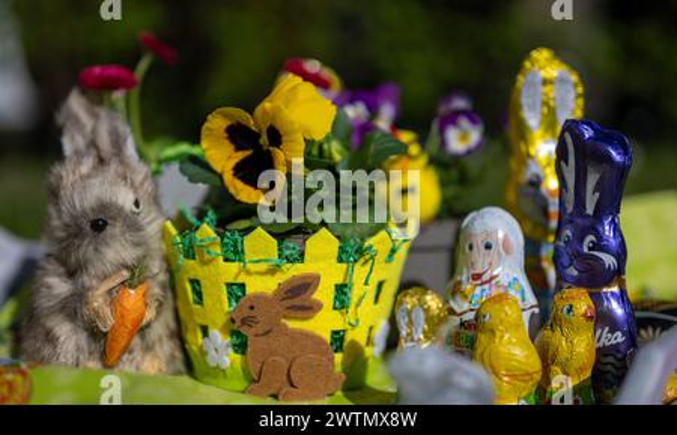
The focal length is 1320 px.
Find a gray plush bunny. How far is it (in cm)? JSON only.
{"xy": [98, 252], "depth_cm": 71.4}
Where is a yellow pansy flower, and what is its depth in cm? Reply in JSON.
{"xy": [265, 136], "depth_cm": 71.1}
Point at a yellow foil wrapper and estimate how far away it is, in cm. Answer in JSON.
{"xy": [539, 139], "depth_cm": 78.4}
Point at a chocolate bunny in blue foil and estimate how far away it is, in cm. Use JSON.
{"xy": [596, 241], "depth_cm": 66.9}
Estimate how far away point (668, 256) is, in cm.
93.5
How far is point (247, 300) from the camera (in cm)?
69.7
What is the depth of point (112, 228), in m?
0.719
